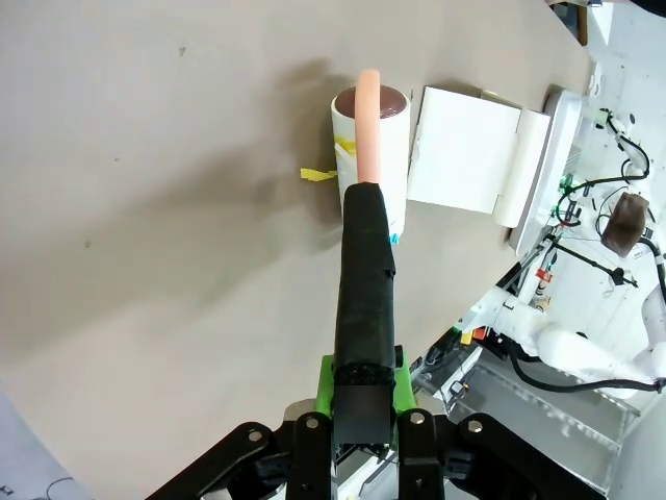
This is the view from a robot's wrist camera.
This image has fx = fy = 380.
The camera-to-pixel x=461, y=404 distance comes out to 329.3 cm.
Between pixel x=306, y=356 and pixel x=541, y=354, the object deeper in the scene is pixel x=541, y=354.
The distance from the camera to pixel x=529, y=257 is 208.3 cm.
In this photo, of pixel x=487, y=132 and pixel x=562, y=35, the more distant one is pixel x=562, y=35.
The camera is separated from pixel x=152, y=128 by 15.2 cm.
